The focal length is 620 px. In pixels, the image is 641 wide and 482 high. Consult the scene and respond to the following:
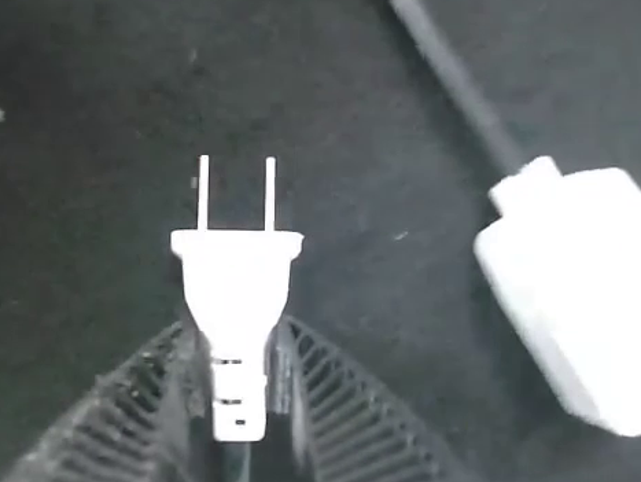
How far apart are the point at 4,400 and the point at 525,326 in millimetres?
110

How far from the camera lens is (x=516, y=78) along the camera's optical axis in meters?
0.140

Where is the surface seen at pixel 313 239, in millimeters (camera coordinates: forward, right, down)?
(134, -1, 0)

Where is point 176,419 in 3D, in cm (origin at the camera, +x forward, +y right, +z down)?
(9.7, -2.3, 2.8)

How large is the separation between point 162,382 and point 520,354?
83 millimetres

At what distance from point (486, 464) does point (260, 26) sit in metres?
0.108

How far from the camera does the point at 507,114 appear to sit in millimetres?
140

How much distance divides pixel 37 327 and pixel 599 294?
0.368ft

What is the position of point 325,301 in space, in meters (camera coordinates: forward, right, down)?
(0.135, 0.001, 0.013)

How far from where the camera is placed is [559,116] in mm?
142

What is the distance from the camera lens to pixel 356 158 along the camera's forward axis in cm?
13.5

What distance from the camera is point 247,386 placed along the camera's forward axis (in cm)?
11.5

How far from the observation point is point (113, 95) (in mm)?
125

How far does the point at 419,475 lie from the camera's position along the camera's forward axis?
0.086 meters

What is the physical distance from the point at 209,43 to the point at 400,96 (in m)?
0.042

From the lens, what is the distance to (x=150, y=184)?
5.02 inches

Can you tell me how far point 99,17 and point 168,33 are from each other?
0.045ft

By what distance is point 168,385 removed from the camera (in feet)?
0.333
